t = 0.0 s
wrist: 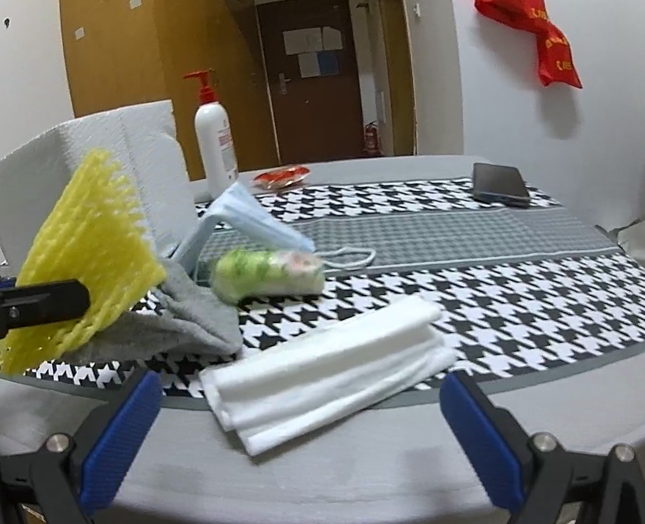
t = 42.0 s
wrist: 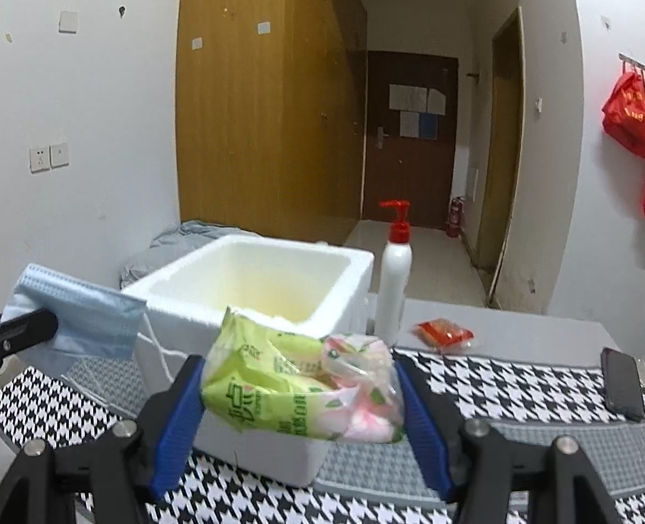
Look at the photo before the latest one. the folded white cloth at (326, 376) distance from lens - 145 mm
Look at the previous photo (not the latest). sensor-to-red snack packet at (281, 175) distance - 468 mm
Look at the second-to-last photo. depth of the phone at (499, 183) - 398 mm
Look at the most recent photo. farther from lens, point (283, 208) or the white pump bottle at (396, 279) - point (283, 208)
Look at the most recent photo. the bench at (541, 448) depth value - 65 mm
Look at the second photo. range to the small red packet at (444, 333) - 449 mm
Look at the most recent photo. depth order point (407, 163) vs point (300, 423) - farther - point (407, 163)
